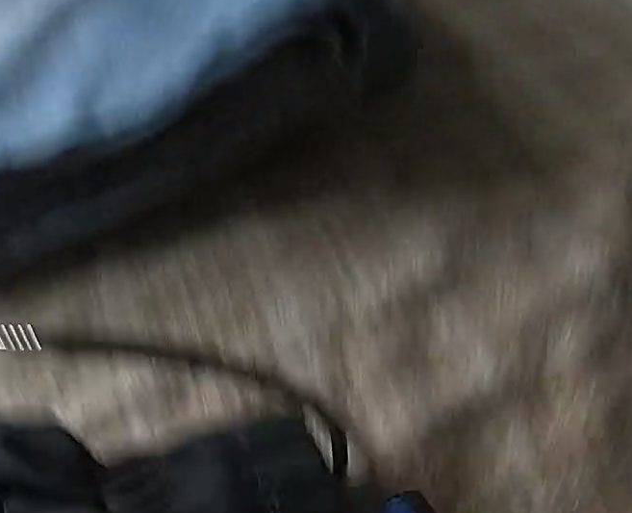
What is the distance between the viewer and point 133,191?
16.5 cm

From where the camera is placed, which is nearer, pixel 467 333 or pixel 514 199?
pixel 467 333

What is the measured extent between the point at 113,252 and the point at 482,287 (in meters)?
0.111

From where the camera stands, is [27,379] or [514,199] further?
[514,199]

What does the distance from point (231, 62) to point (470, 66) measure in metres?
0.115

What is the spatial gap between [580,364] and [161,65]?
0.475 feet

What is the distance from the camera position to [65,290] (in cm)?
17.1

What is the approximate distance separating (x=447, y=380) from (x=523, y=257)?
0.157ft

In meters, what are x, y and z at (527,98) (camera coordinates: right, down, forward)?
(0.084, -0.062, 0.218)

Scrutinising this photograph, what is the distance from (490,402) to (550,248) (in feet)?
0.182

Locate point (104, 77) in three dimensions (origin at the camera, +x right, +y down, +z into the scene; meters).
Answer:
(-0.063, -0.057, 0.170)

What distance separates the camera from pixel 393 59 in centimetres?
18.6

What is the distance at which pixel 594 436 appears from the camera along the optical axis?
0.137 m

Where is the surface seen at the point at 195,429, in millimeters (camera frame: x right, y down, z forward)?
(-31, 46, 150)

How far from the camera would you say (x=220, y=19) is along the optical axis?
169mm

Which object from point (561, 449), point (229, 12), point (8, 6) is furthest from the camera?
point (8, 6)

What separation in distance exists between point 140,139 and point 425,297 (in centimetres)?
8.9

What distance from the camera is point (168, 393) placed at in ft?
0.507

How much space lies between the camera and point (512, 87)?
0.222m

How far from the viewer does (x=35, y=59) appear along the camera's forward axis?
0.595 ft

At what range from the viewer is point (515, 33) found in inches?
9.76

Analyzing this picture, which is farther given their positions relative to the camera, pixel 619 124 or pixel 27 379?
pixel 619 124

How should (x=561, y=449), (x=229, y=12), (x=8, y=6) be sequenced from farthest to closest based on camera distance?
1. (x=8, y=6)
2. (x=229, y=12)
3. (x=561, y=449)
